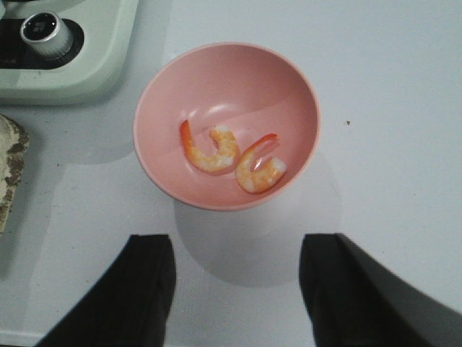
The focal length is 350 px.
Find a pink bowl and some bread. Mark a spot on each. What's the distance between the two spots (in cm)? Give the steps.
Pink bowl: pixel (240, 86), depth: about 30.8 cm
Bread: pixel (13, 135), depth: about 28.3 cm
Offset in the image plane: about 18.6 cm
Depth offset = 30.8 - 28.3 = 2.5 cm
Straight-line distance = sqrt(offset in the image plane^2 + depth offset^2) = sqrt(18.6^2 + 2.5^2) = 18.8 cm
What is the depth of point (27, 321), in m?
0.272
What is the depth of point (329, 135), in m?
0.310
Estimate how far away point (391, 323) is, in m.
0.073
